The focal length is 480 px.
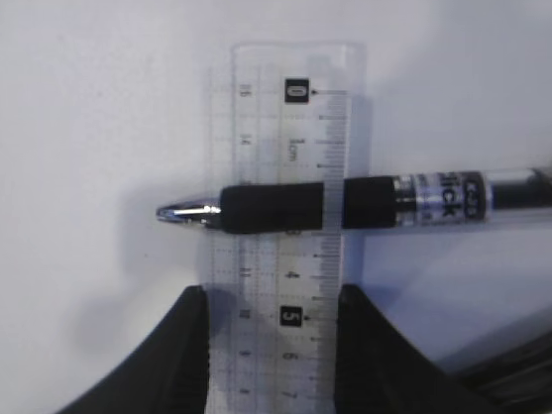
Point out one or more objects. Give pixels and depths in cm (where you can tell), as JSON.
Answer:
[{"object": "clear ruler", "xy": [286, 178]}, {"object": "pen", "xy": [351, 202], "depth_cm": 10.6}]

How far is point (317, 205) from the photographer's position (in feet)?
0.350

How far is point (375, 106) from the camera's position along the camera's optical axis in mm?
110

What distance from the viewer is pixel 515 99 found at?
0.351 ft

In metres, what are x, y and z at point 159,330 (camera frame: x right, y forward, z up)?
(-0.022, 0.094, -0.024)

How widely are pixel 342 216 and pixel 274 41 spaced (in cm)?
4.2

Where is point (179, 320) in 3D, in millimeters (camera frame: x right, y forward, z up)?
(-19, 97, -23)

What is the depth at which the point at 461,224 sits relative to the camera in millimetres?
106

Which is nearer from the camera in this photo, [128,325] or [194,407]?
[194,407]

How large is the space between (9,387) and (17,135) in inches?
2.80

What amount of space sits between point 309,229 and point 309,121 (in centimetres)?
2.4

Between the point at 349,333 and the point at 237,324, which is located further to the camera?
the point at 237,324

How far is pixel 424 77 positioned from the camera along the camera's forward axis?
0.108 meters

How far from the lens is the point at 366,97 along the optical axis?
110 mm

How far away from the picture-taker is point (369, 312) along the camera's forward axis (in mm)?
101

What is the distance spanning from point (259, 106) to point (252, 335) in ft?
0.177

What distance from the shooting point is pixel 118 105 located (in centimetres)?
11.6
